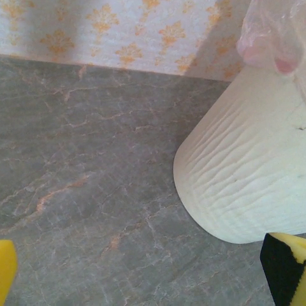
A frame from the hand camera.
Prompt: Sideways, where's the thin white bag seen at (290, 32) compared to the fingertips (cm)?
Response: Right: 14.0 cm

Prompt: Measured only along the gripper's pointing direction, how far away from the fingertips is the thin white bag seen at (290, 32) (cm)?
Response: 18.7 cm

